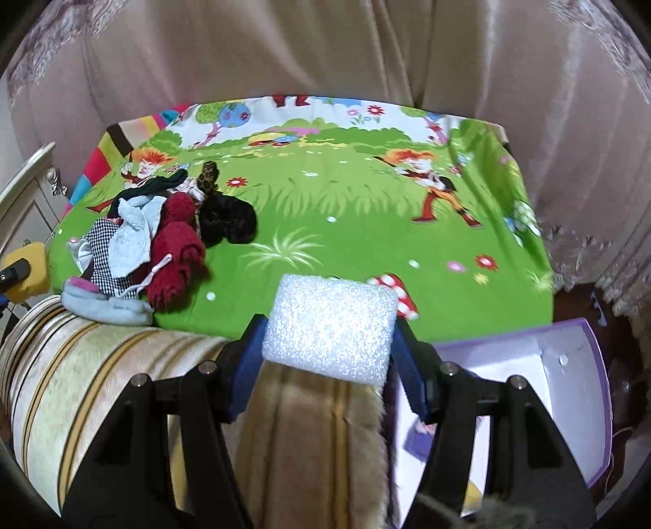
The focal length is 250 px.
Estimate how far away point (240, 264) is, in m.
0.275
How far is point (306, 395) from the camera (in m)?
0.139
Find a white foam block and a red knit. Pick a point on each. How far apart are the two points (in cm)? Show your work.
White foam block: at (329, 330), depth ≈ 10.6 cm
Red knit: at (175, 252), depth ≈ 20.2 cm
Difference across the image ≈ 14.7 cm
Depth difference = 20.2 − 10.6 = 9.6 cm
Total distance = √(difference across the image² + depth difference²) = √(14.7² + 9.6²) = 17.6 cm
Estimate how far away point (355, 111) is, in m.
0.594
